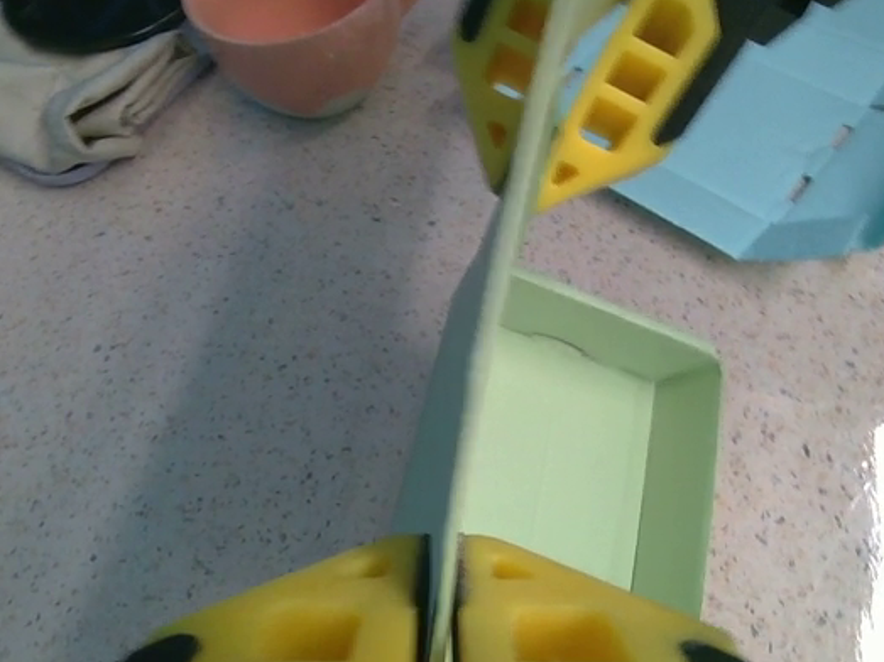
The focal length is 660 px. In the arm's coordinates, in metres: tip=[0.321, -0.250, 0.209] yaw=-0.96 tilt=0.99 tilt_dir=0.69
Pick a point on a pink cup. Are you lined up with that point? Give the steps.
Pink cup: pixel (303, 0)
Spot straight below the gripper: (499, 650)
Offset right in the picture ≈ -0.102 m
Offset up in the picture ≈ 0.352 m
Picture right, in the arm's axes = (cos(yaw), sin(yaw)) = (cos(-0.96), sin(-0.96)) = (0.574, -0.819)
Picture up, in the arm's axes = (-sin(yaw), cos(yaw)) = (0.819, 0.574)
Move = offset right * picture right + offset up * picture up = -0.102 * (0.574, -0.819) + 0.352 * (0.819, 0.574) = (0.230, 0.286) m
Goal = tip + move = (0.321, -0.250) + (0.230, 0.286) = (0.551, 0.036) m
Distance to move = sqrt(0.230^2 + 0.286^2) = 0.367 m
Lined up (within 0.02 m)? 0.367 >= 0.02, so no
